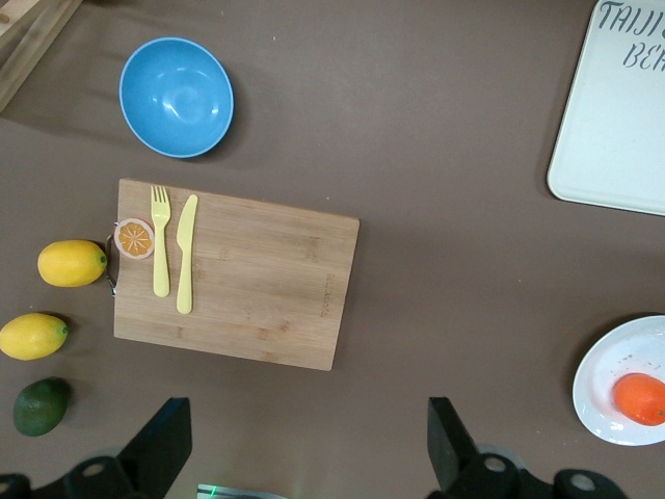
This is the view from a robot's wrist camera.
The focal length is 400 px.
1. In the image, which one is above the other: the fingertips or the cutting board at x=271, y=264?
The cutting board at x=271, y=264
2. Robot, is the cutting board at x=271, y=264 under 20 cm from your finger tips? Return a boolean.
False
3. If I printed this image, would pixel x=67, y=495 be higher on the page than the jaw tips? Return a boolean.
False
